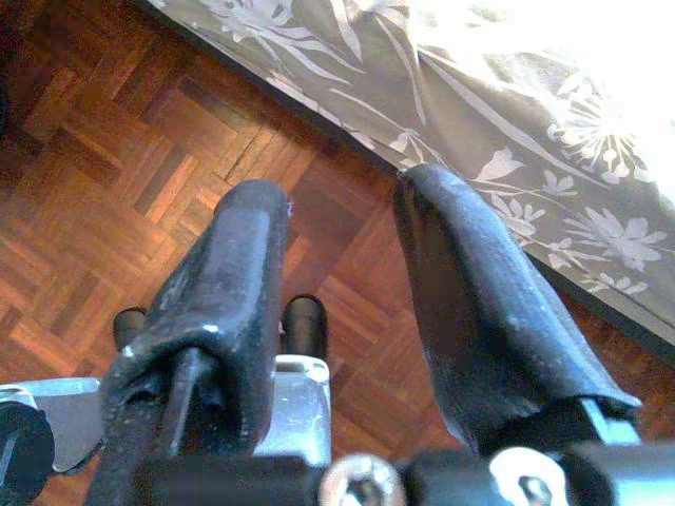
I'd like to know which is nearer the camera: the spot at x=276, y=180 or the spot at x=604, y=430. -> The spot at x=604, y=430
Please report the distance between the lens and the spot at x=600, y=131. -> 10.9 inches
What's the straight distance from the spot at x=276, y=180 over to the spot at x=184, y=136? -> 6.7 inches
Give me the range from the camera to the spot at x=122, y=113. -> 27.6 inches
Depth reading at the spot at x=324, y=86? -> 16.3 inches
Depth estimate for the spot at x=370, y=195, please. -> 26.8 inches
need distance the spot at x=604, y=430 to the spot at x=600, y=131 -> 11.0 inches
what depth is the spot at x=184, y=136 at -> 27.4 inches
